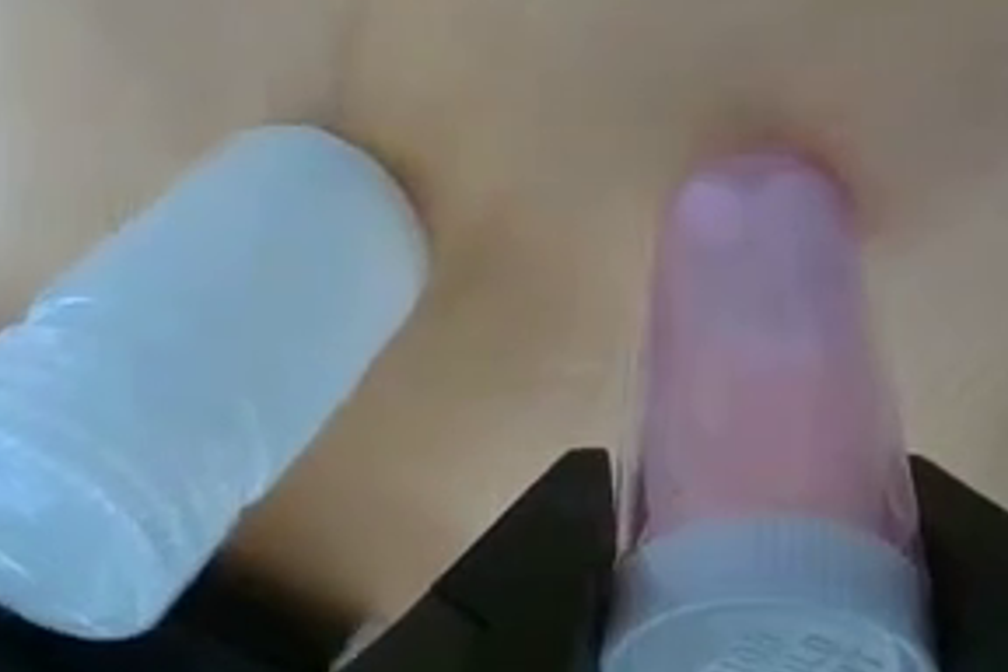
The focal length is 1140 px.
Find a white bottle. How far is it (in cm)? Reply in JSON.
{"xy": [82, 463], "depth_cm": 10.9}
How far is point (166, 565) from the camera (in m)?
0.115
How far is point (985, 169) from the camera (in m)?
0.121
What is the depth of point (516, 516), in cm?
9.0
